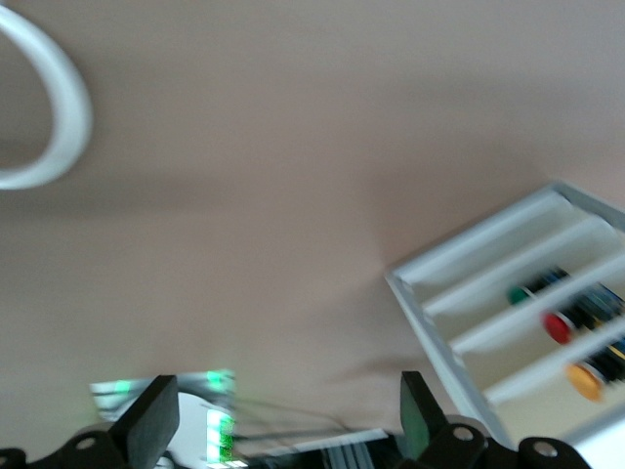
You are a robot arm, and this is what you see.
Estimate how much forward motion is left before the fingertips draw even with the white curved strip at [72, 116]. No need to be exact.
198 millimeters.
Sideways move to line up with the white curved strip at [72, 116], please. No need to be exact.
215 millimeters to the left.
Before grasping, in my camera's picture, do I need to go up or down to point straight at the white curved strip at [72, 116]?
Up.
